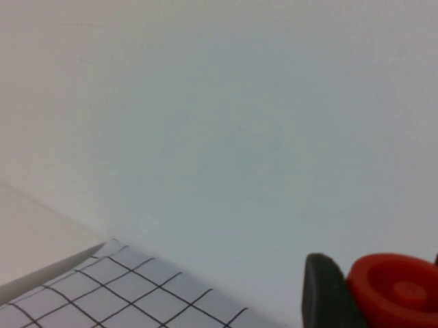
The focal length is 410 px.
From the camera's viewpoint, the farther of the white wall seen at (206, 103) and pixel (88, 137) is pixel (88, 137).
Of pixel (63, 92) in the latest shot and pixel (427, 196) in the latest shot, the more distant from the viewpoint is pixel (63, 92) in the latest shot.
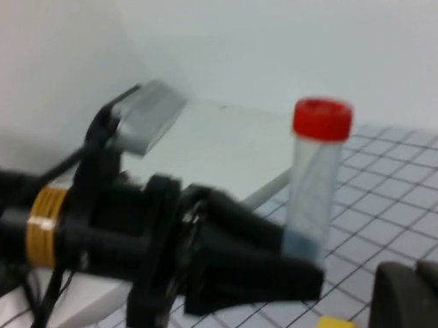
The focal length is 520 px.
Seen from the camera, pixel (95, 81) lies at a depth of 1.432 metres.
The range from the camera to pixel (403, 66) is 0.736 metres.
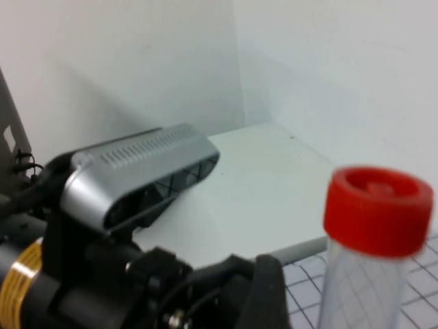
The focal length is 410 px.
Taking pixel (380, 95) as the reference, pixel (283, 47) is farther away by 0.285 metres.
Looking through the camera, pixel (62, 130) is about 1.312 metres away.
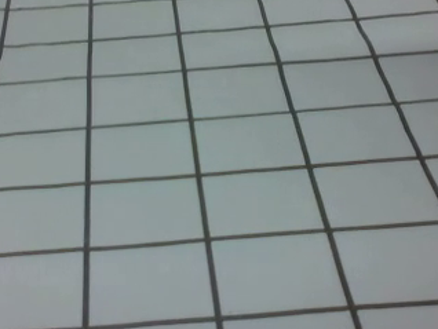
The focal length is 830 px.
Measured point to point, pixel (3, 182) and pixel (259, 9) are 0.180 metres apart.
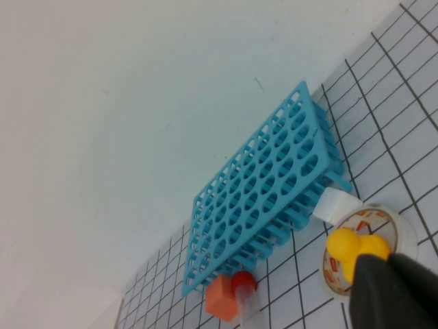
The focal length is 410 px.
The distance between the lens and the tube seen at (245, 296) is 0.459 metres.
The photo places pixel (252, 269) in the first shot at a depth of 0.395 metres.
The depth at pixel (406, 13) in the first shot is 0.261 metres.
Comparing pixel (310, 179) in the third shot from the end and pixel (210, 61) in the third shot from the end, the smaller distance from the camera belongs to pixel (310, 179) in the third shot from the end.
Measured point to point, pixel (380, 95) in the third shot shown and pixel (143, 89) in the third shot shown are 0.778 metres apart.
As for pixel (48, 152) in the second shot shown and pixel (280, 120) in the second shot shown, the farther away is pixel (48, 152) in the second shot shown.
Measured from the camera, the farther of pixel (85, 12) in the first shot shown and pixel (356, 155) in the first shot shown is pixel (85, 12) in the first shot shown.
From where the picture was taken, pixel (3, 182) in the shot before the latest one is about 0.346 metres away.
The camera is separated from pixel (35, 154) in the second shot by 1.400 metres.
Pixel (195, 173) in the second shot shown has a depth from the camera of 0.981 metres.
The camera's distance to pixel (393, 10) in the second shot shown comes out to 0.691 metres.
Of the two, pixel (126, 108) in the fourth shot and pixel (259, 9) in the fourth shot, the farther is pixel (259, 9) in the fourth shot.
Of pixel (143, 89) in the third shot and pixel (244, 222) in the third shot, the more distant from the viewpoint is pixel (143, 89) in the third shot.
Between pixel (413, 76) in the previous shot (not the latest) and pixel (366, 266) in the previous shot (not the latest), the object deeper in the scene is pixel (413, 76) in the previous shot (not the latest).
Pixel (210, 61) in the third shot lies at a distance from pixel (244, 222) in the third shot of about 0.670 metres.
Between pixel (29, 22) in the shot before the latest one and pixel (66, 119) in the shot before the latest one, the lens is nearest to pixel (66, 119) in the shot before the latest one.
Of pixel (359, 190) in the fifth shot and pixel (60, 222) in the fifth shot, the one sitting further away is pixel (60, 222) in the fifth shot.
